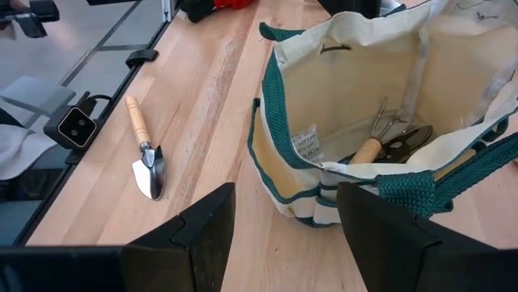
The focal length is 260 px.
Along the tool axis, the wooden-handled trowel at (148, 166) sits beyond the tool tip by 20cm.
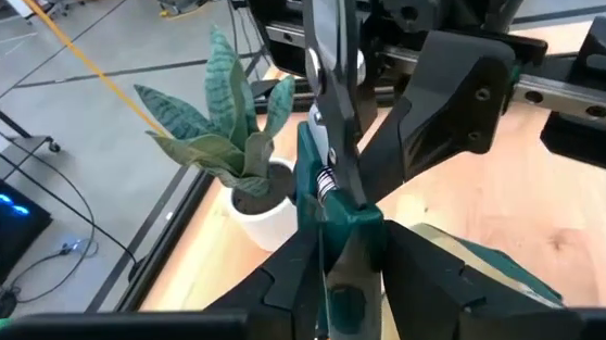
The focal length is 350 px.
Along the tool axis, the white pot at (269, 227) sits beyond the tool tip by 26cm.
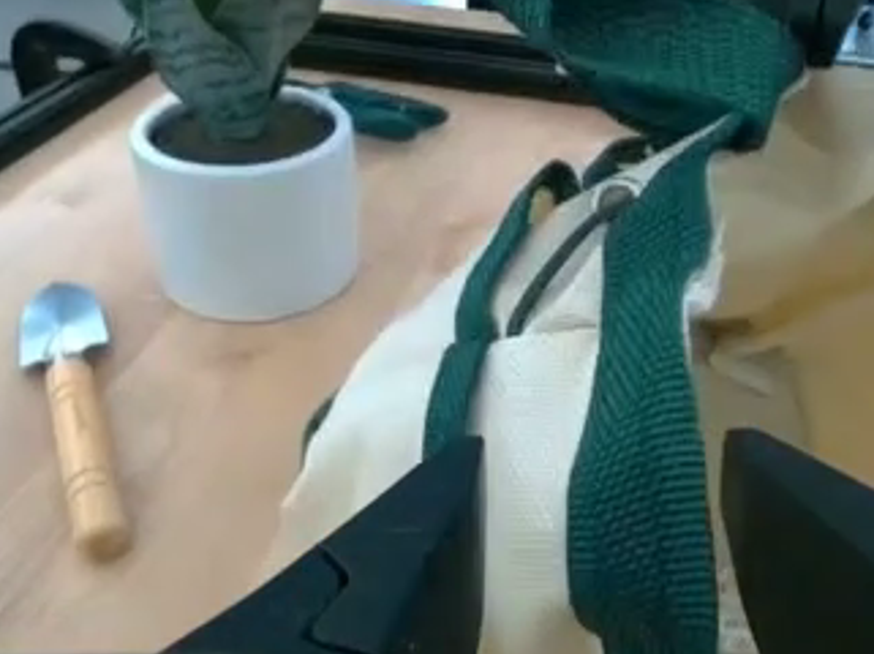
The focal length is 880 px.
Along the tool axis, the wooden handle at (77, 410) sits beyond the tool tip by 19cm.
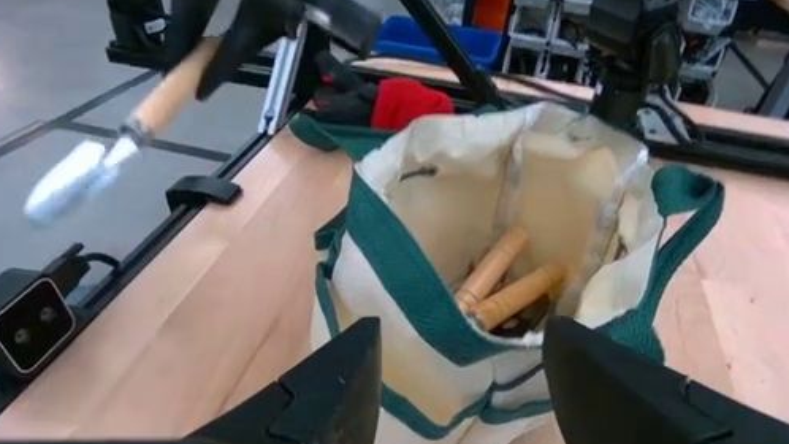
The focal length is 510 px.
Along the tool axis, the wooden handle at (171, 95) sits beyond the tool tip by 22cm.
